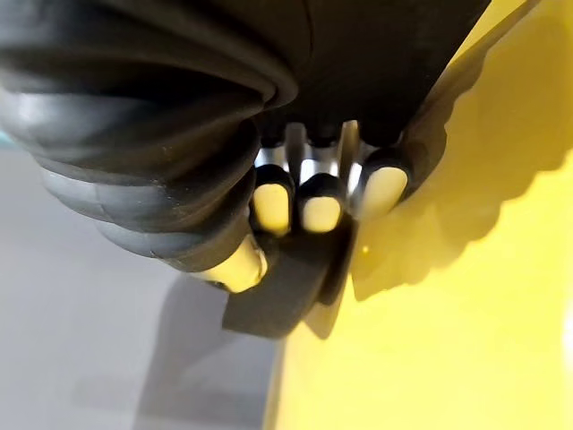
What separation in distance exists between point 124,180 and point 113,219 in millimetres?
11

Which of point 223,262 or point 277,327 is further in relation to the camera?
point 277,327

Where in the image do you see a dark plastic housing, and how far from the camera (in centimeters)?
(282,300), 13.2 centimeters

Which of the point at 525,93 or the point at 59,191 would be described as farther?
the point at 525,93

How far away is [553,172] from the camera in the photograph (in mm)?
70

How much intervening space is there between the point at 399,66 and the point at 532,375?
8.0cm

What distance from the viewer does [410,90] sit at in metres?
0.075

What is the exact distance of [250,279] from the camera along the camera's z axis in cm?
10.3

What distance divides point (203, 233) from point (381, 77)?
0.060m

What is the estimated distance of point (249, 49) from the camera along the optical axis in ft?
0.156

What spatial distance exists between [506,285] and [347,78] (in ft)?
0.234

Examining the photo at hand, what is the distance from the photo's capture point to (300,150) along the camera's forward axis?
10.8cm

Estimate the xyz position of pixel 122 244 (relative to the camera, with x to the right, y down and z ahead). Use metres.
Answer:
(-0.038, 0.004, 0.066)

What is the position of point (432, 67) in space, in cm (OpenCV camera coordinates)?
(3.7, -3.9, 6.6)

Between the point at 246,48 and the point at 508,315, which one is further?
the point at 508,315

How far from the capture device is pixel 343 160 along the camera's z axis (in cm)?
10.7

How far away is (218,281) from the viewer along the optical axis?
0.094m

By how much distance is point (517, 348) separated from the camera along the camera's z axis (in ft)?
0.230
